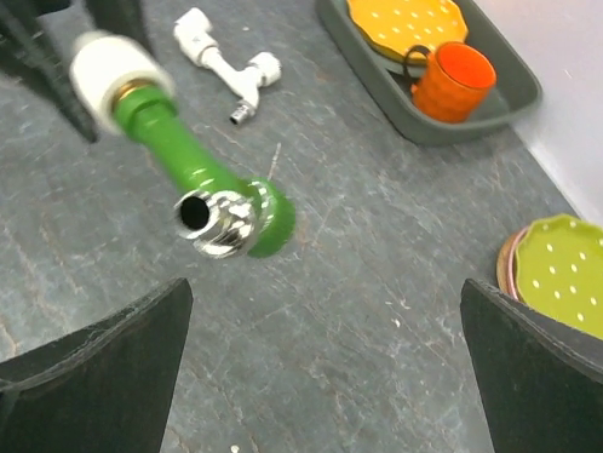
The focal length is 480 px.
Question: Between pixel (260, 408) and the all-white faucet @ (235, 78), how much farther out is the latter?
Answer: It's 15.9cm deeper.

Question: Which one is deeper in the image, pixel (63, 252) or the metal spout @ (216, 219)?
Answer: The more distant is pixel (63, 252).

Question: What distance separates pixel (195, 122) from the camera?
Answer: Around 56.2cm.

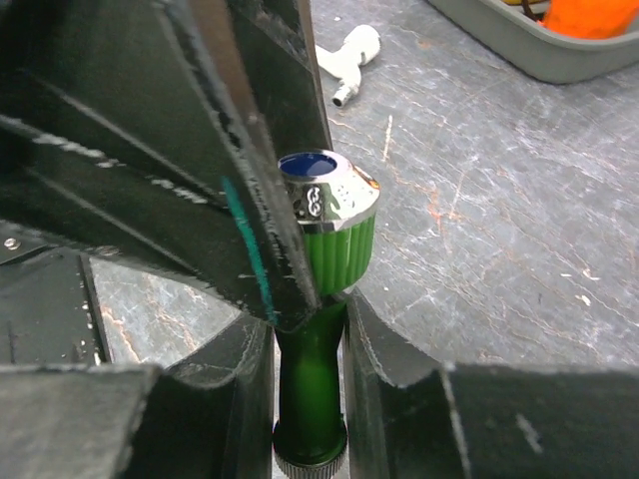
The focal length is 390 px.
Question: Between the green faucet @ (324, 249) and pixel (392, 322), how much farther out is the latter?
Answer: It's 20.9cm deeper.

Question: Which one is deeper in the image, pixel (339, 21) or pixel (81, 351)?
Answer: The more distant is pixel (339, 21).

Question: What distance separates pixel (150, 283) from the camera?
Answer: Around 33.3cm.

